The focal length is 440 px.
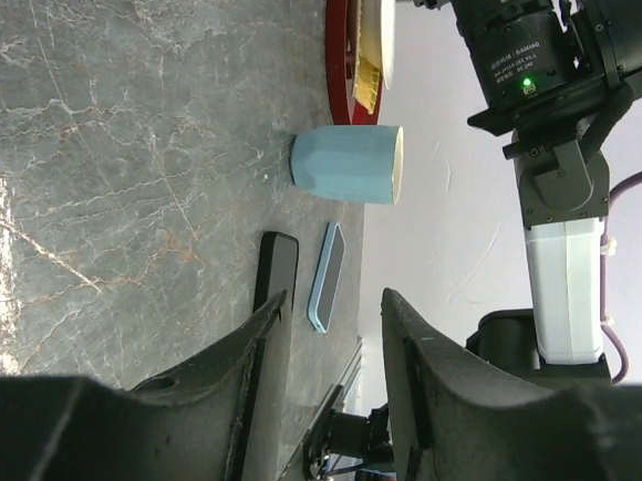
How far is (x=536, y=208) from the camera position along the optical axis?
0.307m

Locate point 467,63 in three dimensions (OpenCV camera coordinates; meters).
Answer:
(0.290, -0.350, 0.842)

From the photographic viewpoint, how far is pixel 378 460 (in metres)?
0.634

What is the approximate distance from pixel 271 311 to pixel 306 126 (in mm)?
412

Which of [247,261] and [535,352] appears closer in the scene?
[247,261]

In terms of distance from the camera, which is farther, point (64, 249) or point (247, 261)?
point (247, 261)

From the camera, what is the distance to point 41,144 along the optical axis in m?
0.185

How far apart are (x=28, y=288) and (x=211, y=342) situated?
166mm

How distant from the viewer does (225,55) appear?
0.318 metres

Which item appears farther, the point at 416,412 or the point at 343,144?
the point at 343,144

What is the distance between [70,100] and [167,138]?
0.071 m

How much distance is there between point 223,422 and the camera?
2.44 inches

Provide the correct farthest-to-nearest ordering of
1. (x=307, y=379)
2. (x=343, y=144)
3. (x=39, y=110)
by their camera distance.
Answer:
1. (x=307, y=379)
2. (x=343, y=144)
3. (x=39, y=110)

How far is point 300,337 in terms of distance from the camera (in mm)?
549

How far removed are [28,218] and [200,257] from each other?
0.444 ft

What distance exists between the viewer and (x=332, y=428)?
672 mm

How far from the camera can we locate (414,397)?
0.079 m

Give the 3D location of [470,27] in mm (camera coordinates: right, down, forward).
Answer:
(98, -139, 277)

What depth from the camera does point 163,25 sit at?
25.1 cm

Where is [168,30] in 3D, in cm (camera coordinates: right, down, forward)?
(-8.9, -12.3, 25.6)

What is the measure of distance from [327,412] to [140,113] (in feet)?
1.876

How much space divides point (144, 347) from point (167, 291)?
0.120 ft

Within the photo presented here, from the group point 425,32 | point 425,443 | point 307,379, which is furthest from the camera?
point 425,32
